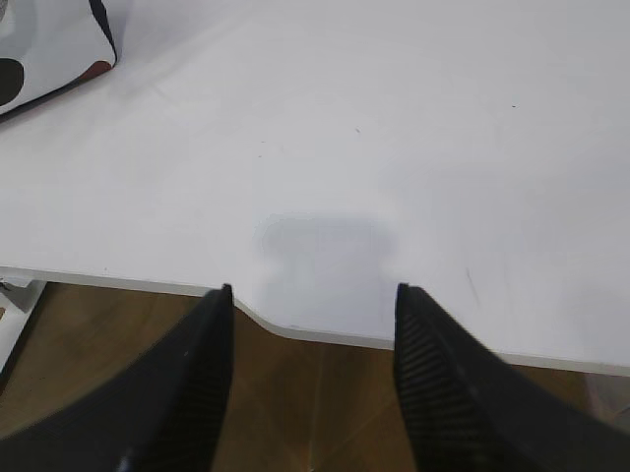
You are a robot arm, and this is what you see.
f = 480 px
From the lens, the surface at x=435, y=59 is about 0.50 m away.
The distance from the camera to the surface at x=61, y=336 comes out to 1.16 m.
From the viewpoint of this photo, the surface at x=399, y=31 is 0.53 m away.
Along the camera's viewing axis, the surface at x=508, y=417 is 0.07 m out.
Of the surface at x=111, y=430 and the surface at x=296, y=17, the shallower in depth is the surface at x=111, y=430.
